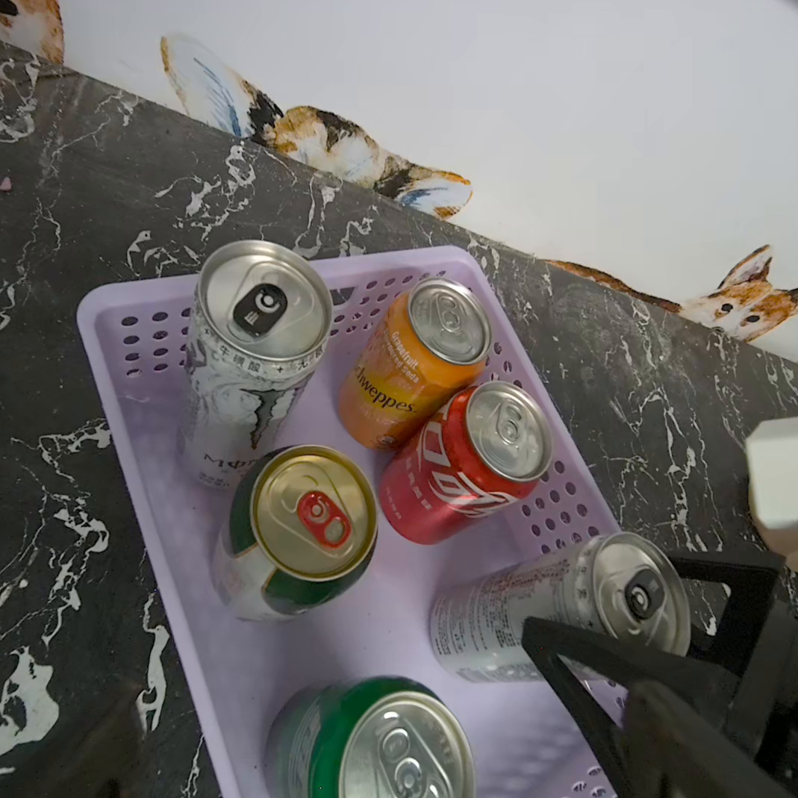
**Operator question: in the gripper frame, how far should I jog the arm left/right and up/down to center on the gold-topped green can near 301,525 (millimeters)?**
36 millimeters to the left, 38 millimeters down

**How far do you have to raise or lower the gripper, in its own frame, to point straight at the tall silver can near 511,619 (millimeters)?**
107 millimeters down

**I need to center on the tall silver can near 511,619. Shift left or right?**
Right

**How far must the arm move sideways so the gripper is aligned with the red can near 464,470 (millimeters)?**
39 millimeters to the right

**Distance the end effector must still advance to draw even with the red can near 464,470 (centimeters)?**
16.2 centimeters

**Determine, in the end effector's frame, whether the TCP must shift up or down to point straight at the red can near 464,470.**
Down

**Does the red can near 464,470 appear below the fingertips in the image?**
No

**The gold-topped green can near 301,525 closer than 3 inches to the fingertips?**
No

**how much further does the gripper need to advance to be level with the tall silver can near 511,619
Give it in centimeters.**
12.2 centimeters

